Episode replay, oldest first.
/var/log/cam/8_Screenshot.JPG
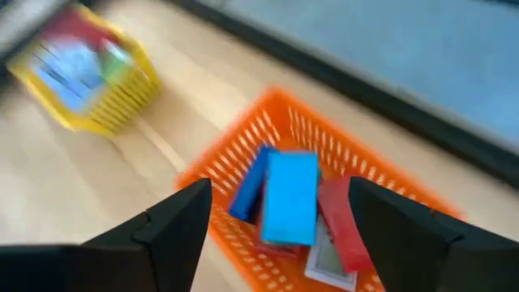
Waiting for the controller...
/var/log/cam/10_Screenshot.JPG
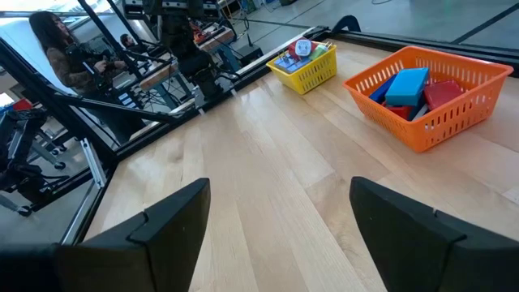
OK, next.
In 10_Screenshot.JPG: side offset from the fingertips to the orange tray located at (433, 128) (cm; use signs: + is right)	17.2
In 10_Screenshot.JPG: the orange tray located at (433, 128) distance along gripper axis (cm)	16.4
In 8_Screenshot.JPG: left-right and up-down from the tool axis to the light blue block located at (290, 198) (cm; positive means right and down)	(1.0, 3.5)
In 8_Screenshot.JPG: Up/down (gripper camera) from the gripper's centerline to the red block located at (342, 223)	down
